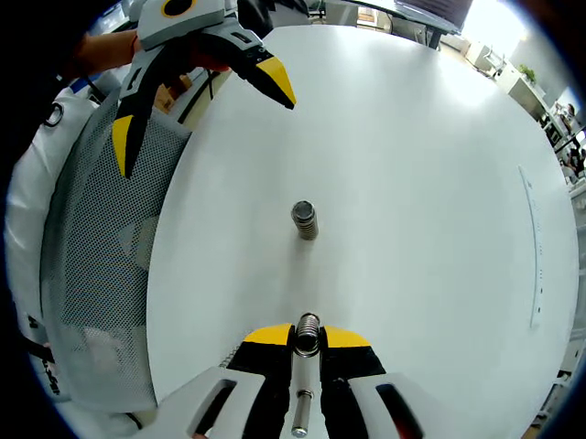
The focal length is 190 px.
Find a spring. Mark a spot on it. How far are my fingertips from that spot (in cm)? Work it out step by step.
Where the fingertips would meet: at (307, 322), depth ≈ 12.5 cm
Spring: at (304, 215), depth ≈ 11.5 cm
Forward = object depth - fingertip depth = 11.5 - 12.5 = -1.0 cm
Right of the fingertips ≈ -0.2 cm
Down from the fingertips ≈ -7.3 cm
Total distance = √(forward² + right² + down²) = √((-1.0)² + (-0.2)² + (-7.3)²) = 7.4 cm
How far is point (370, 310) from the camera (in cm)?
15.1
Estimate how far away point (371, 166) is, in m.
0.18
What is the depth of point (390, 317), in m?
0.15
